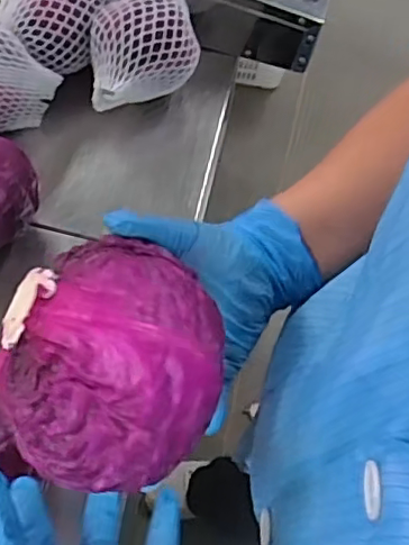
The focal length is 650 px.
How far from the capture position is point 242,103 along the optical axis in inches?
72.67

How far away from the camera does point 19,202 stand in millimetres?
574

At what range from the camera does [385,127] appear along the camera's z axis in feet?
1.358

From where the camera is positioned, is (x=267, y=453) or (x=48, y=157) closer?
(x=267, y=453)

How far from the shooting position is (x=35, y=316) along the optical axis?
1.012 ft

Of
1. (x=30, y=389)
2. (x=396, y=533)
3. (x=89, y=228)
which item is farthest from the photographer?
(x=89, y=228)

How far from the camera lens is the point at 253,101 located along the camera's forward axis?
1.850m

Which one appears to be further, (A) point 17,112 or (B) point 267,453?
(A) point 17,112

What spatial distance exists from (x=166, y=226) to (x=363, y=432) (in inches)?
6.23

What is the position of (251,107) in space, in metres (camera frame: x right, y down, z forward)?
(0.134, -0.478, 1.851)

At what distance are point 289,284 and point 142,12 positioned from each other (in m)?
0.396

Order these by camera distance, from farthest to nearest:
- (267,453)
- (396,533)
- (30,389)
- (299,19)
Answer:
1. (299,19)
2. (267,453)
3. (30,389)
4. (396,533)

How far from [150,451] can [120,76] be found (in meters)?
0.473

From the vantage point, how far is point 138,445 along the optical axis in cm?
30.2

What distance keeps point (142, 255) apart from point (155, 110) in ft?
1.550

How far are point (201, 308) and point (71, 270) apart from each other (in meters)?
0.067

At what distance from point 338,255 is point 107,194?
351 mm

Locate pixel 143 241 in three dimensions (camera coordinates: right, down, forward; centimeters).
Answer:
(-3.3, -1.7, 34.5)

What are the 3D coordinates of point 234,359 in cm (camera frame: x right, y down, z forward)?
(1.7, 5.0, 40.3)

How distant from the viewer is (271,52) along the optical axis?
789 mm

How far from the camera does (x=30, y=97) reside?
68.1 cm

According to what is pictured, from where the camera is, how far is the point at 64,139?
73.9 centimetres

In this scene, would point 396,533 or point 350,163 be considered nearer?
point 396,533
